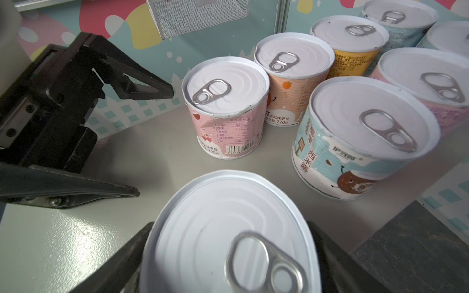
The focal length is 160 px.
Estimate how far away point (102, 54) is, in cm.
14.8
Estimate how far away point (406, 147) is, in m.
0.096
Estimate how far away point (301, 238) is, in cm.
7.2
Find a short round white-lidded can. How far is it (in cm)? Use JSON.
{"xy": [230, 238], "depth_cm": 7.3}
